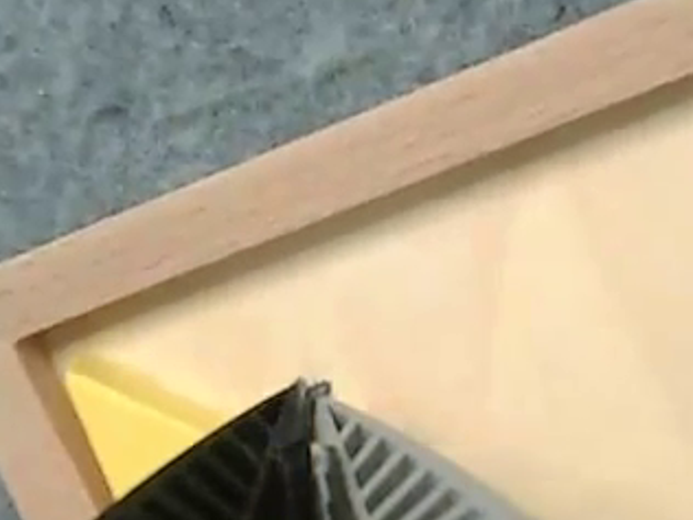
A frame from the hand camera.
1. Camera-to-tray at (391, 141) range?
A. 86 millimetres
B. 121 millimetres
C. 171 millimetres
B. 121 millimetres
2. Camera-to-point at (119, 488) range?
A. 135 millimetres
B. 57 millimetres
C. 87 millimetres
A. 135 millimetres
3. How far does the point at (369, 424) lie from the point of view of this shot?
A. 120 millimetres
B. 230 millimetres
A. 120 millimetres
